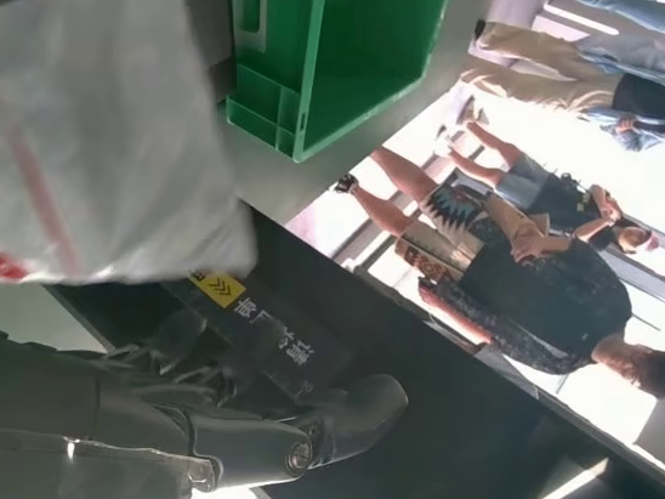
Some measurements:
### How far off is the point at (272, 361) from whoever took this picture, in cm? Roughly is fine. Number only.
34

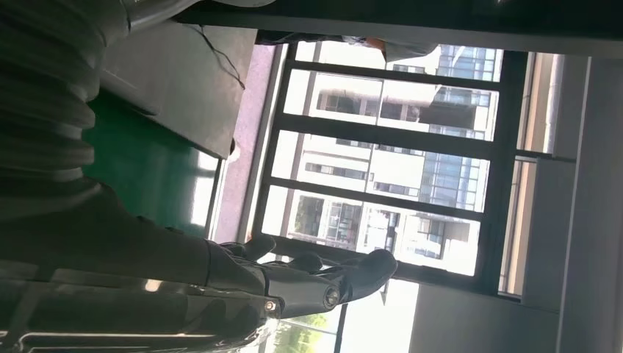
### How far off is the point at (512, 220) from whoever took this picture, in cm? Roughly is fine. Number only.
236

